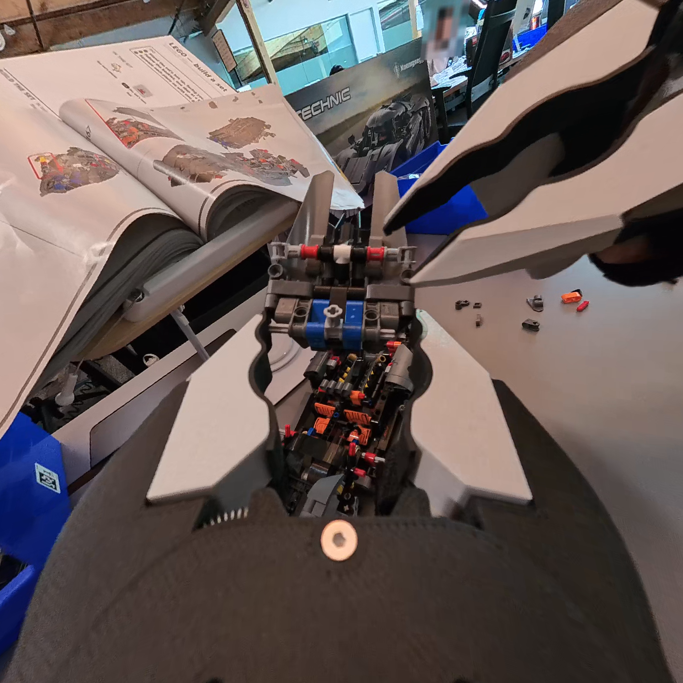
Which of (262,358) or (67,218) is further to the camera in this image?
(67,218)

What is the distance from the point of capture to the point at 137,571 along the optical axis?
1.91 inches

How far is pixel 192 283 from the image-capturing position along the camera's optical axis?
0.862 feet

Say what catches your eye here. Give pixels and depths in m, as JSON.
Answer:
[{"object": "instruction book", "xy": [129, 177], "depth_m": 0.232}, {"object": "table", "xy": [591, 388], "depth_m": 0.235}, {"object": "lego sub-assembly", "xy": [340, 295], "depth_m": 0.135}]

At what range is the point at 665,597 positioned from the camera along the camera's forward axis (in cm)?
14.7

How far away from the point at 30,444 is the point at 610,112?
0.585 meters

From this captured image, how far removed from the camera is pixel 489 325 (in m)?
0.322

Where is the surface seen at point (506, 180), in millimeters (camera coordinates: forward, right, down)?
(130, 75, -73)

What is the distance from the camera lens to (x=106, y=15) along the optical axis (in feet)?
14.599

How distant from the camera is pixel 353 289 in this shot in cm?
13.7

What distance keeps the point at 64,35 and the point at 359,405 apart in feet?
24.665

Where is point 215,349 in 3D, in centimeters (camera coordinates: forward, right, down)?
(48.2, -21.3, 1.3)

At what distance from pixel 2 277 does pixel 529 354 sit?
41.3 centimetres

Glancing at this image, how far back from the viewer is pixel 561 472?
64 mm

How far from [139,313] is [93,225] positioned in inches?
2.83

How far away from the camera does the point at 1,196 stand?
0.194 m

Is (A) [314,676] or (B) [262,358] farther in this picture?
(B) [262,358]

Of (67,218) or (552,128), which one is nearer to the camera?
(552,128)
